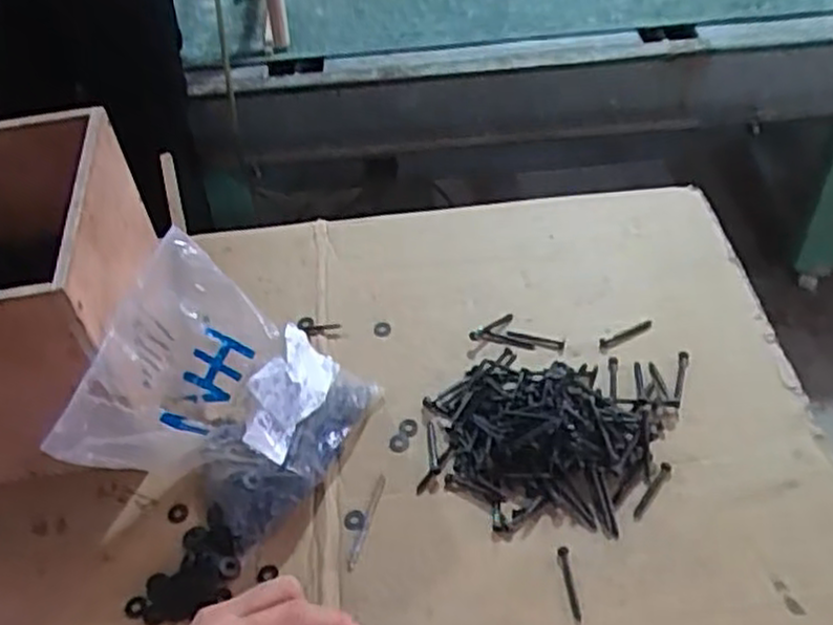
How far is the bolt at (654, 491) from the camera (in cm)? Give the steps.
Edge pixels: (669, 464), (635, 521)
Actual size ≈ 6.0 cm
Size in pixels = √((669 - 635)² + (521 - 464)²) = 66 px
Focal length ≈ 810 px
Distance = focal length × actual size / size in pixels = 810 × 6.0 / 66 = 73.6 cm
